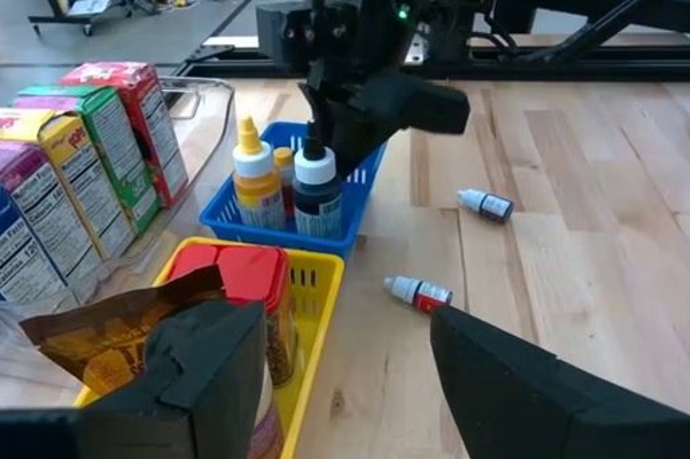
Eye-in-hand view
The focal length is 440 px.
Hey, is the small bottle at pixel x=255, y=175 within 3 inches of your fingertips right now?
no
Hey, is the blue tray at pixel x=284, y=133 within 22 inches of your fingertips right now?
yes
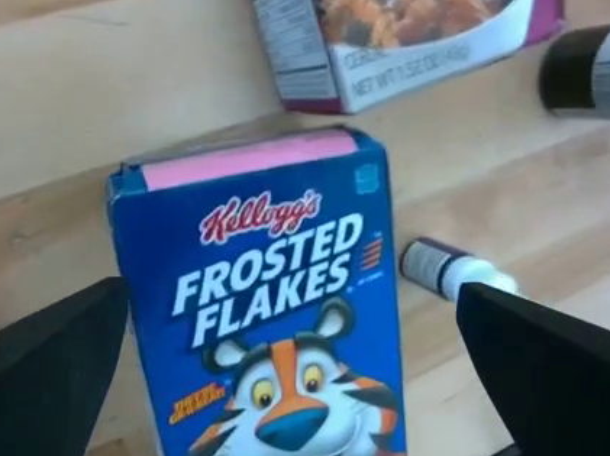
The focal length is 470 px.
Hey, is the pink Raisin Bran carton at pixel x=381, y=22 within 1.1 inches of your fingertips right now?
no
